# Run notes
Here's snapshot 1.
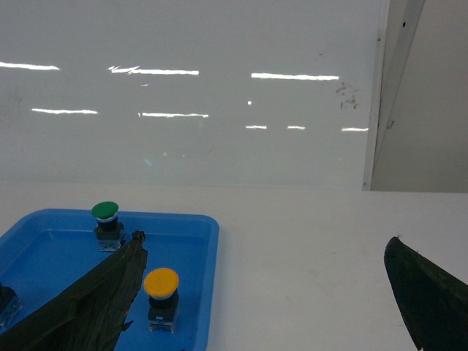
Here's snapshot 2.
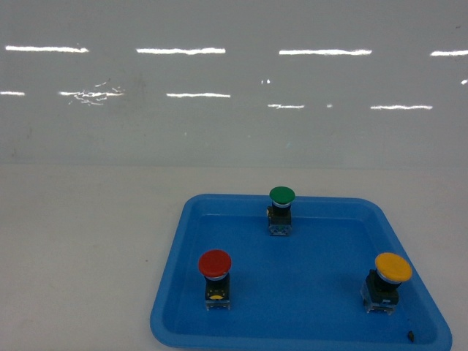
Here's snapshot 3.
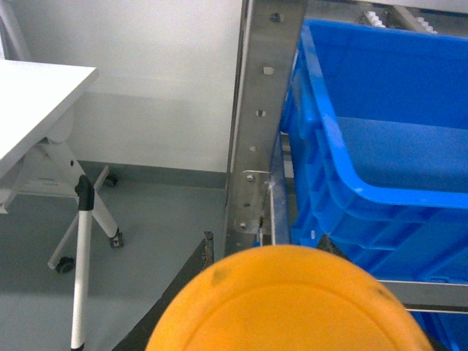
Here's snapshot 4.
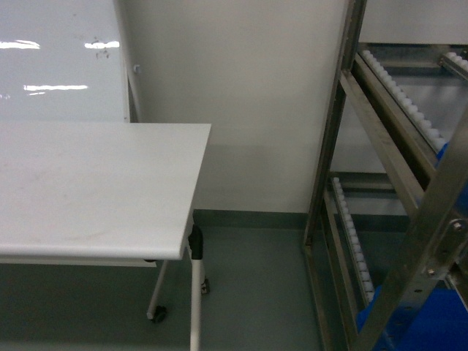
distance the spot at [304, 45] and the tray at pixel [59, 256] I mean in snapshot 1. 0.602 meters
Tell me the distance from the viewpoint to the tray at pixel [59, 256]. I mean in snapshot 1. 0.450 meters
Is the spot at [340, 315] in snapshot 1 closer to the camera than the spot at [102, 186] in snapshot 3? Yes
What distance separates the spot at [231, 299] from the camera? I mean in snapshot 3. 0.065 meters
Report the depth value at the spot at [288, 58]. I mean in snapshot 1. 0.615 meters
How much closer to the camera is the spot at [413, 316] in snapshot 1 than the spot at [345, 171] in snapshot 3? 0.132 meters
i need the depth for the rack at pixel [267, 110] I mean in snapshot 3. 0.330 meters
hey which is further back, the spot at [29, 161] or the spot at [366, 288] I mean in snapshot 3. The spot at [29, 161]
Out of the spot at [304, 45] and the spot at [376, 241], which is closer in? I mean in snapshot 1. The spot at [376, 241]
